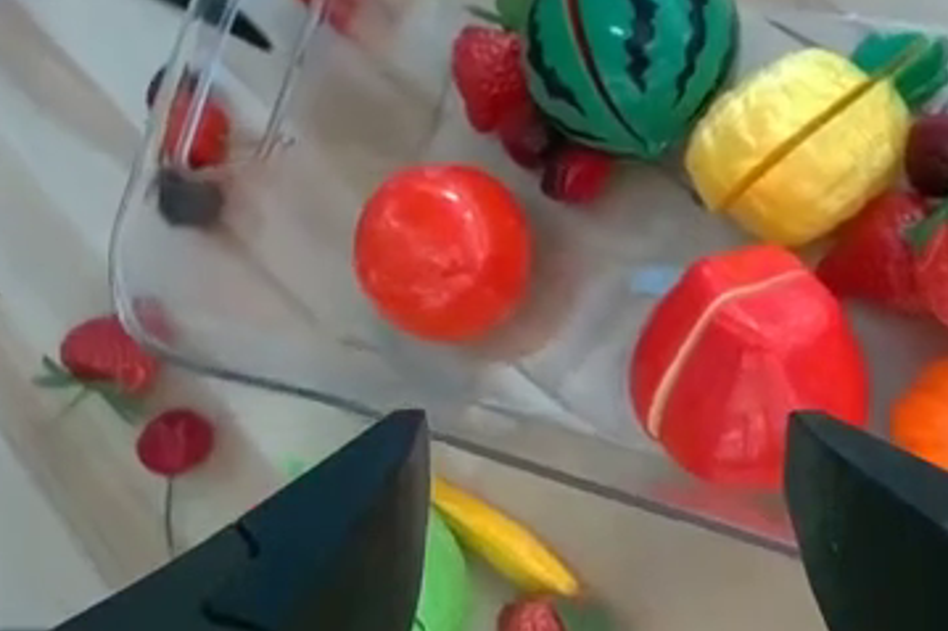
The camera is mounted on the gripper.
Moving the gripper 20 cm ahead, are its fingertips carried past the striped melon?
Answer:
yes
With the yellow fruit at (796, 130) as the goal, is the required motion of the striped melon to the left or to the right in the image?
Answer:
right
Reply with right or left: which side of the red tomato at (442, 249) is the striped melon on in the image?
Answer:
right
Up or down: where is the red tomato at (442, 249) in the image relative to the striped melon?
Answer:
down
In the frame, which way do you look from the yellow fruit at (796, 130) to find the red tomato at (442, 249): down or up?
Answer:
down
